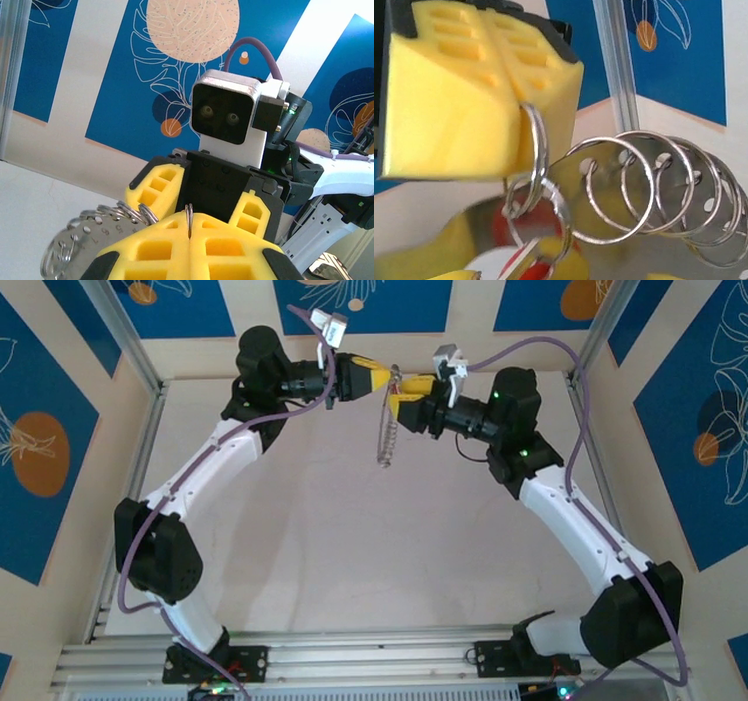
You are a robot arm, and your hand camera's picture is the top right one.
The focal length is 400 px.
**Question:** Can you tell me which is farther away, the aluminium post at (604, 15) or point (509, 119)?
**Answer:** the aluminium post at (604, 15)

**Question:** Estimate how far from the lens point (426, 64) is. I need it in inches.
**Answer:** 3.4 in

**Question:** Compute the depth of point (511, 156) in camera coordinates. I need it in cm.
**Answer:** 8.3 cm

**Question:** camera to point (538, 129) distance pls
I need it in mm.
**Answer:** 82 mm

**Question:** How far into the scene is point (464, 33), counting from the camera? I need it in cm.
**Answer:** 10.8 cm

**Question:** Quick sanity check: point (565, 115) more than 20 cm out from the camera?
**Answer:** no

